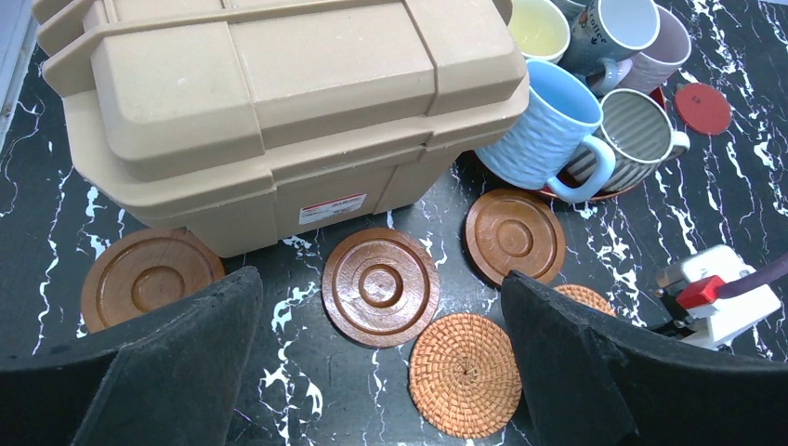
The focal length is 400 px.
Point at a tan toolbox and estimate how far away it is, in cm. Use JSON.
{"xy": [271, 116], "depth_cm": 17.7}
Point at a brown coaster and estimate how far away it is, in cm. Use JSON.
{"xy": [381, 293], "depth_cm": 37.0}
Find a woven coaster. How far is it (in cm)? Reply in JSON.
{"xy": [466, 387], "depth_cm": 35.6}
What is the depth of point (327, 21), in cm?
19.2
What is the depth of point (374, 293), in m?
0.369
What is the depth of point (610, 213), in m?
0.453
